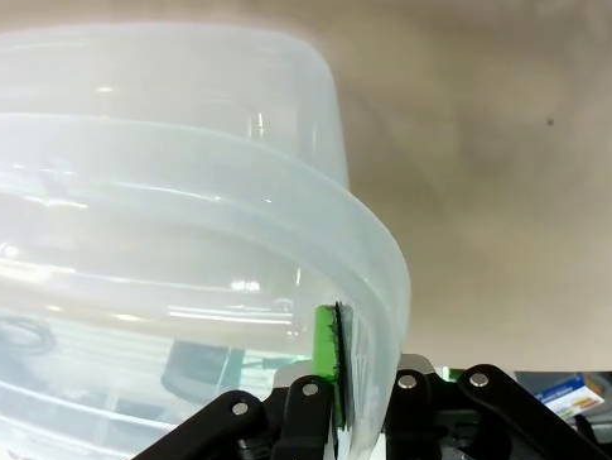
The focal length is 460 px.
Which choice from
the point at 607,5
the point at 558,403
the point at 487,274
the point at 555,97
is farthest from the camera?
the point at 558,403

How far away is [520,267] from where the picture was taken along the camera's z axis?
0.198 metres

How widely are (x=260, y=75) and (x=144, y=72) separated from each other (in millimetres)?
42

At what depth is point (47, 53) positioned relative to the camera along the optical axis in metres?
0.143

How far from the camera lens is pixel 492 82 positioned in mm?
137

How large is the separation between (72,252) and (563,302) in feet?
0.831

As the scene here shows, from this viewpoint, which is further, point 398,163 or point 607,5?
point 398,163

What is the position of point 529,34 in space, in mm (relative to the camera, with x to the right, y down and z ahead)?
(69, -61, 123)

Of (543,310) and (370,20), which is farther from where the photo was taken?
(543,310)

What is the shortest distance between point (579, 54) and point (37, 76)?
196mm

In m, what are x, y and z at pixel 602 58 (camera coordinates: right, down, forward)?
(0.098, -0.058, 0.123)

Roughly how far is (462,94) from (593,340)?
0.635ft

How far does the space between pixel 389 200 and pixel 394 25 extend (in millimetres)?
71

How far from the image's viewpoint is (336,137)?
157 mm

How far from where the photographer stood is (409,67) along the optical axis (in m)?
0.138

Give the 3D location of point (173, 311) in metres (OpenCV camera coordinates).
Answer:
(-0.068, 0.042, 0.227)

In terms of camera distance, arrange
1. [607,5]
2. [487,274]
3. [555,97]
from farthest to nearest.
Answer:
1. [487,274]
2. [555,97]
3. [607,5]

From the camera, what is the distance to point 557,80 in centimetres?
13.2

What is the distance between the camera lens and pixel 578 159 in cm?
15.2

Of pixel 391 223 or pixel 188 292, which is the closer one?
pixel 391 223

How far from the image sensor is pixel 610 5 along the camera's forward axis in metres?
0.109

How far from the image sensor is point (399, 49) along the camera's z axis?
0.439 ft
